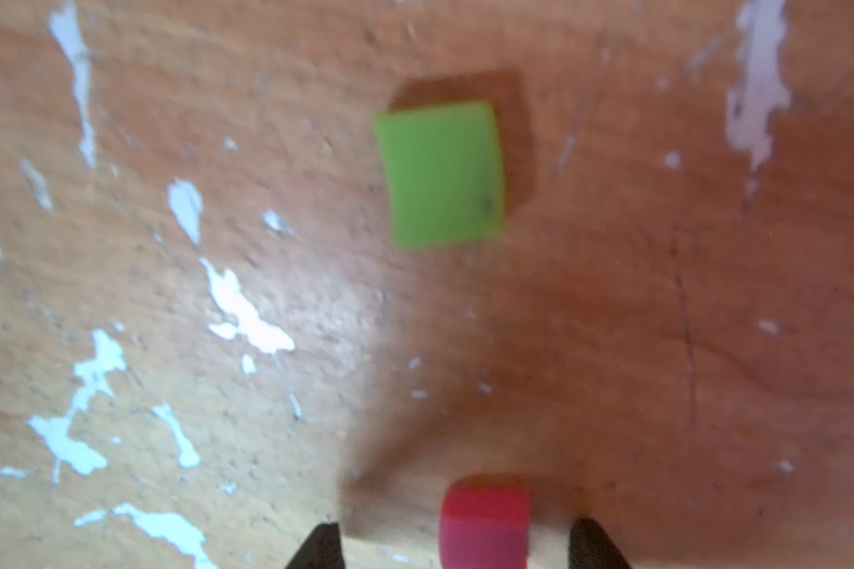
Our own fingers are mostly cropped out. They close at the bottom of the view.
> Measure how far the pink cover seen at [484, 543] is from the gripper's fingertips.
0.4 inches
